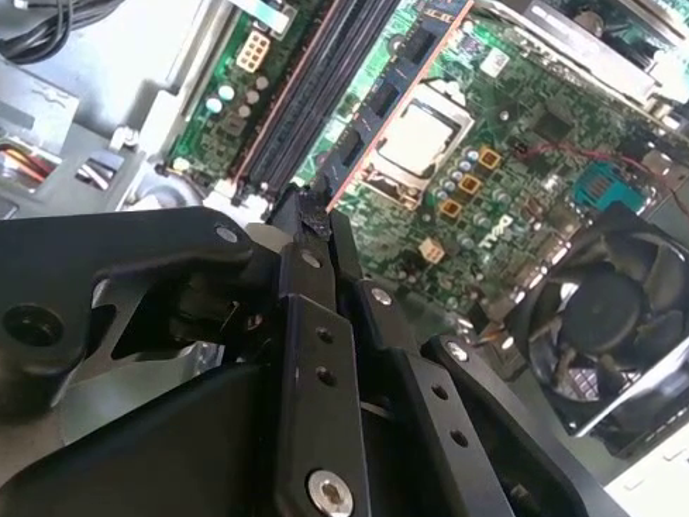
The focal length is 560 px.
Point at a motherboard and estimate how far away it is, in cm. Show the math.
Pixel: (476, 79)
Edges: (188, 124), (682, 124)
Size in pixels = 682 − 188 = 494 px
Physical size ≈ 24.7 cm
Depth = focal length × physical size ÷ size in pixels = 560 × 24.7 ÷ 494 = 28.0 cm
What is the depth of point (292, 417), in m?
0.071
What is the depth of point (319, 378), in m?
0.082
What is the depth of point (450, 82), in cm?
30.7
